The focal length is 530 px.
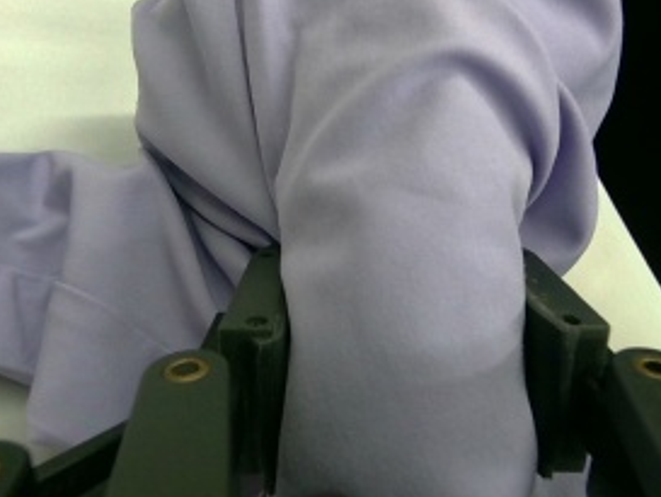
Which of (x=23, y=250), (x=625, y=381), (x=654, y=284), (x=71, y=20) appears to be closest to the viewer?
(x=625, y=381)

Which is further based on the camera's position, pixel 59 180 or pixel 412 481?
pixel 59 180

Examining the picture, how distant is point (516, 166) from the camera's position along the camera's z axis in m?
0.080

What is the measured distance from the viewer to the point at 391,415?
2.64 inches

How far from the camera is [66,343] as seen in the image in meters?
0.124

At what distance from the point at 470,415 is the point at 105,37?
177mm

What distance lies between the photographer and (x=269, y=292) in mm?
83

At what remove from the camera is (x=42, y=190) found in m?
0.146

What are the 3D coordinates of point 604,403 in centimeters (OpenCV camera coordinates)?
(3.5, 2.0, 6.6)

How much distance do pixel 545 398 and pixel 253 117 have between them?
0.216ft

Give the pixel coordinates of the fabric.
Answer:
[403, 258]

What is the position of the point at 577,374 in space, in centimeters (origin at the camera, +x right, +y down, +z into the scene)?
(3.4, 1.7, 7.1)

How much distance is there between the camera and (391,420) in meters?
0.067

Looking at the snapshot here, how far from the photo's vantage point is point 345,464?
0.224ft

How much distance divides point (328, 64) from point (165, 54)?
0.127 feet

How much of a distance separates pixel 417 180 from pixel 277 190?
28 millimetres

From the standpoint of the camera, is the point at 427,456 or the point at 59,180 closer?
the point at 427,456

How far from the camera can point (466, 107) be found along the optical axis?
0.075m
